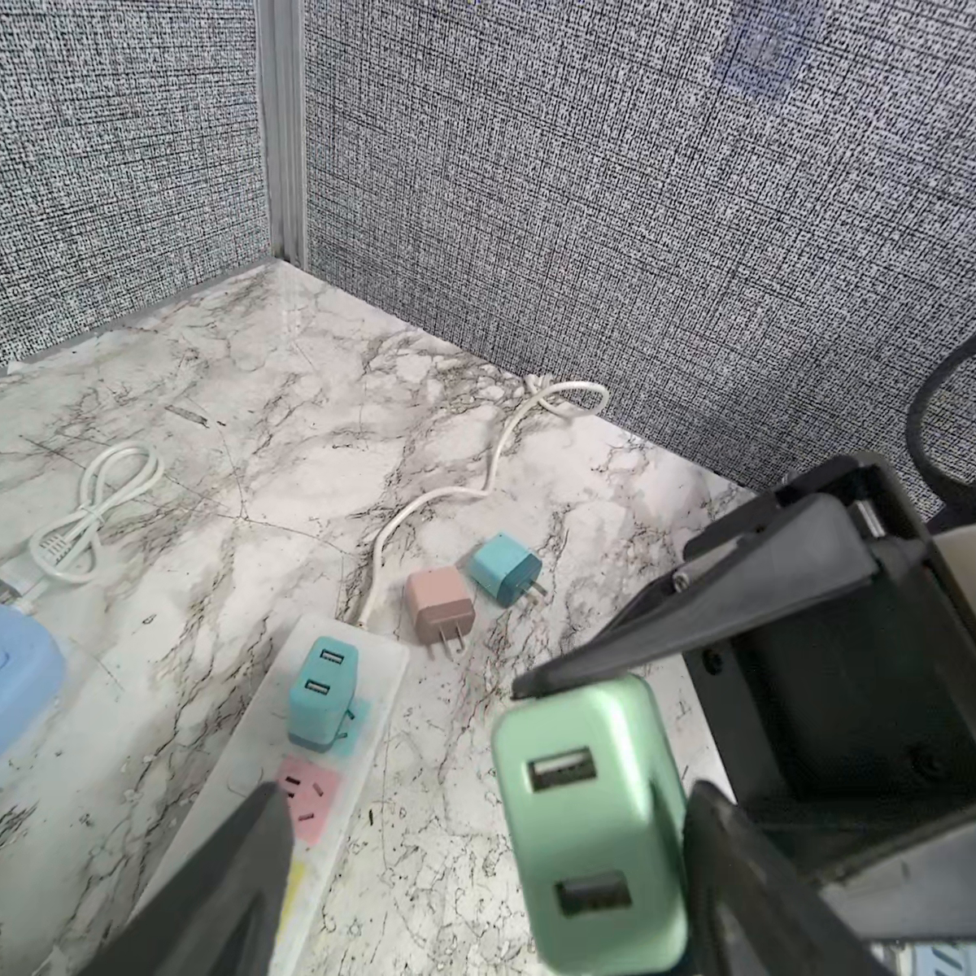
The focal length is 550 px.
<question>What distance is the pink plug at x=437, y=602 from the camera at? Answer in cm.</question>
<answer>Approx. 38.7 cm.</answer>
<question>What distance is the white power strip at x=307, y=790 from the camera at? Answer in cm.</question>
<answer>Approx. 28.6 cm.</answer>
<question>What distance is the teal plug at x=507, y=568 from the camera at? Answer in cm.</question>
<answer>Approx. 42.1 cm.</answer>
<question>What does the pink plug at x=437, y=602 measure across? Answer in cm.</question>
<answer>Approx. 4.5 cm.</answer>
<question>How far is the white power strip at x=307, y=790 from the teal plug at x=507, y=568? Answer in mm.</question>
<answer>Approx. 198 mm.</answer>
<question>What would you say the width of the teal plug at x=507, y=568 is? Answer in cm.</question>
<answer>Approx. 5.0 cm.</answer>
